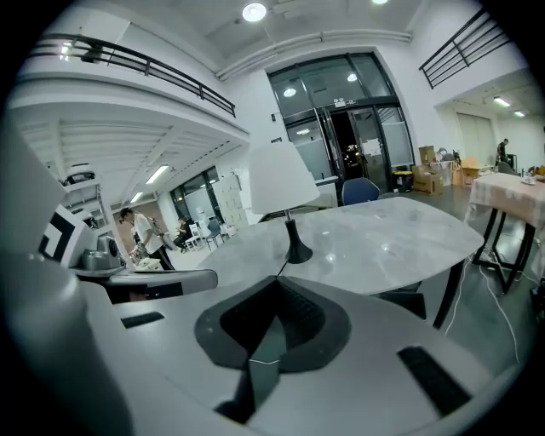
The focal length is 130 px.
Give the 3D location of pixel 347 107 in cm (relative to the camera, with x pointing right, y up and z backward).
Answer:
(189.0, 281.3, -256.4)

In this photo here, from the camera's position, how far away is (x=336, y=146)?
2847 mm

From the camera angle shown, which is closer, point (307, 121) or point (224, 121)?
point (224, 121)

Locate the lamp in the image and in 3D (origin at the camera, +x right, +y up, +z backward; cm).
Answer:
[284, 179], at (2.2, 8.7, -31.3)

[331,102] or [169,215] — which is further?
[169,215]

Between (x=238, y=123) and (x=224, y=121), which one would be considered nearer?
(x=224, y=121)

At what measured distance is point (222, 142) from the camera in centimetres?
338.2

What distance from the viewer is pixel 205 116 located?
1819 millimetres

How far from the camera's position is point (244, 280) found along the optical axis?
1.278 feet

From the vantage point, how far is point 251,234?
812 millimetres

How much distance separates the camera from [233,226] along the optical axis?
12.598 ft

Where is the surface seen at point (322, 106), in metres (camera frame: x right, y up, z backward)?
(1.237, 2.903, -2.752)

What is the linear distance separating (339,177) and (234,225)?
10.613 ft

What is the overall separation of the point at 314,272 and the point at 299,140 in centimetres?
360.0

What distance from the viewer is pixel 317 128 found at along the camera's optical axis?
2.962 m

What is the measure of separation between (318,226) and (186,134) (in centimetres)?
319.2

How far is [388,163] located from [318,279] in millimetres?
4053

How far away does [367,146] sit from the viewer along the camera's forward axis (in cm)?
277.3
